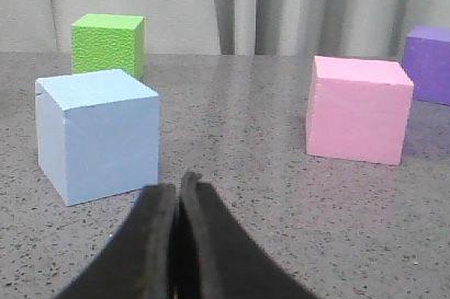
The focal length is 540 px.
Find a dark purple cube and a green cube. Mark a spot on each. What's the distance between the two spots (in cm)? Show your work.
Dark purple cube: at (440, 57), depth ≈ 49.3 cm
Green cube: at (108, 41), depth ≈ 49.9 cm
Offset across the image ≈ 30.4 cm
Depth offset = 49.9 - 49.3 = 0.6 cm
Distance = √(offset across the image² + depth offset²) = √(30.4² + 0.6²) = 30.4 cm
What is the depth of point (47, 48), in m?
0.636
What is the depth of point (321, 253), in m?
0.277
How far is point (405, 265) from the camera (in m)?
0.269
